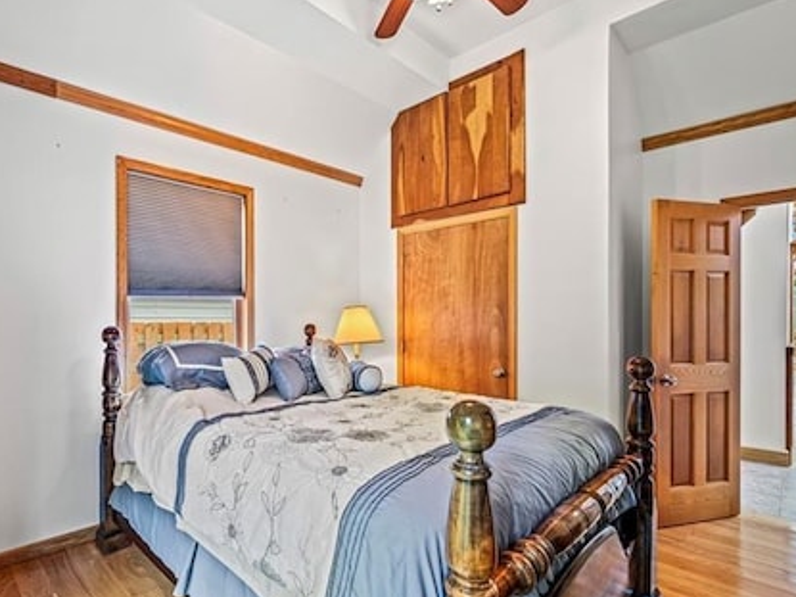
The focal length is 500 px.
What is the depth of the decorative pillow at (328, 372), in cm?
275.0
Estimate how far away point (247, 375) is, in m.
2.564
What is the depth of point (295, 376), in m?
2.642
